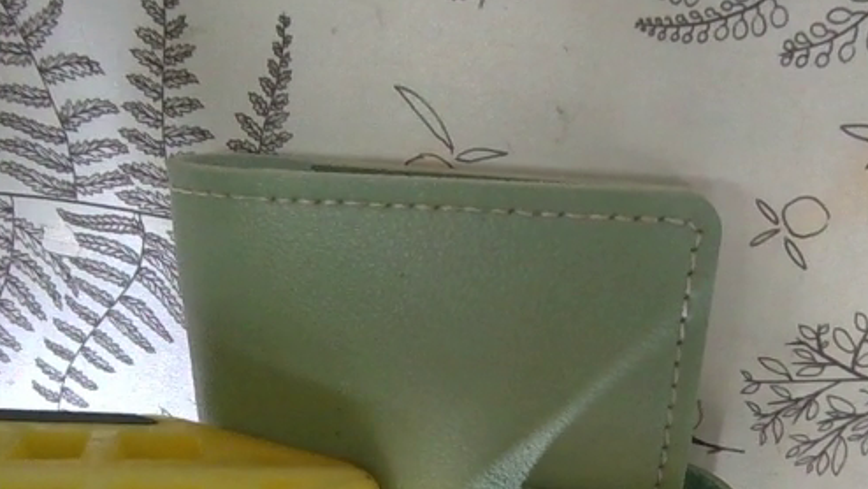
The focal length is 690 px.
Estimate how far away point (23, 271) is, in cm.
12.1
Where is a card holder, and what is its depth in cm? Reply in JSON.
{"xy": [484, 340], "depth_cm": 8.8}
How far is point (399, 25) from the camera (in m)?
0.09
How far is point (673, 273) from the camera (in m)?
0.08
